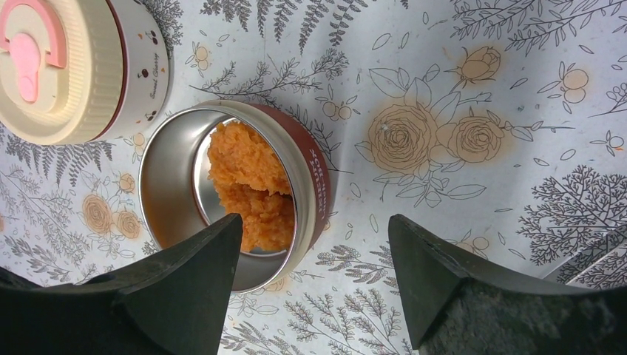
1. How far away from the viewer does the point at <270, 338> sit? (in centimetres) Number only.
25.7
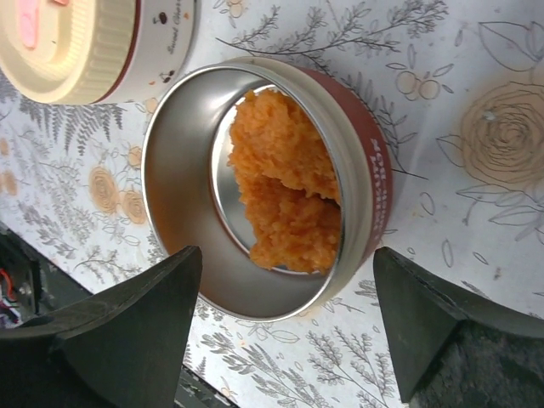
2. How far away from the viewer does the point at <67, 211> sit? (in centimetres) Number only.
35.0
